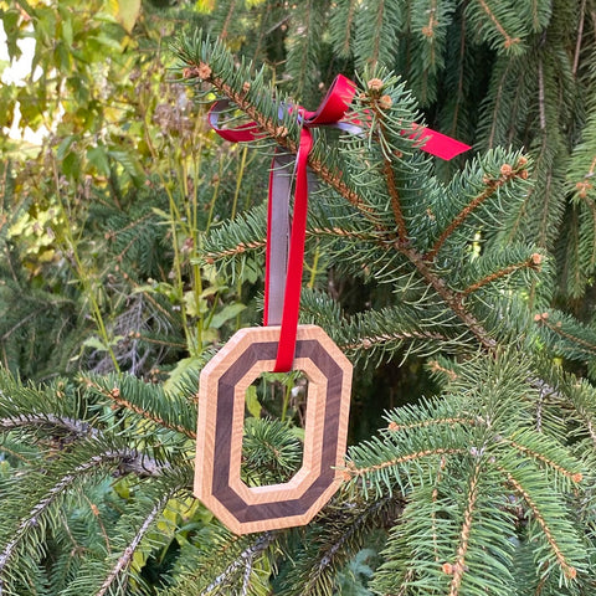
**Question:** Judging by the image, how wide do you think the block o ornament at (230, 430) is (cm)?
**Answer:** 6.7

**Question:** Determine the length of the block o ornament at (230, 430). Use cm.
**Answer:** 9.7

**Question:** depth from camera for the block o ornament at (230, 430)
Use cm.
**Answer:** 44.5

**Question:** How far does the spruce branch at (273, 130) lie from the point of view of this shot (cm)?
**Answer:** 42.3

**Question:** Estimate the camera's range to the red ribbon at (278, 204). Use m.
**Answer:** 0.472

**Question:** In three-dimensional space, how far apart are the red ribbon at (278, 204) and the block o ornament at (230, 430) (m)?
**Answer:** 0.109

